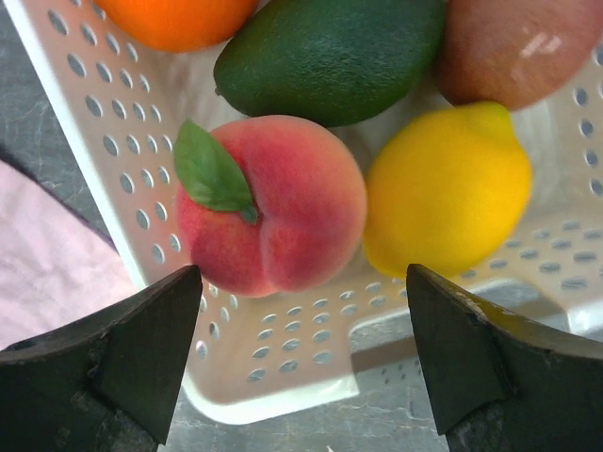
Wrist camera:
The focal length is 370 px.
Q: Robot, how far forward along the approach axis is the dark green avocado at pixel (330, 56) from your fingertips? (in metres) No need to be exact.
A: 0.05 m
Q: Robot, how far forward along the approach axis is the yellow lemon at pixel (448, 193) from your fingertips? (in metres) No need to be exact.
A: 0.02 m
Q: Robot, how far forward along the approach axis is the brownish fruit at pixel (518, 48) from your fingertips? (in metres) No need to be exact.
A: 0.06 m
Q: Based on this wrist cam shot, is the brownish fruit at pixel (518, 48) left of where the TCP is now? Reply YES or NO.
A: NO
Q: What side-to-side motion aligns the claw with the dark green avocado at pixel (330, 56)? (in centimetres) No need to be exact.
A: right by 1 cm
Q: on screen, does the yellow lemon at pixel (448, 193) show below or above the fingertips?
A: above
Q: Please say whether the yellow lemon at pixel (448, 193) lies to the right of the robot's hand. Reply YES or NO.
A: YES
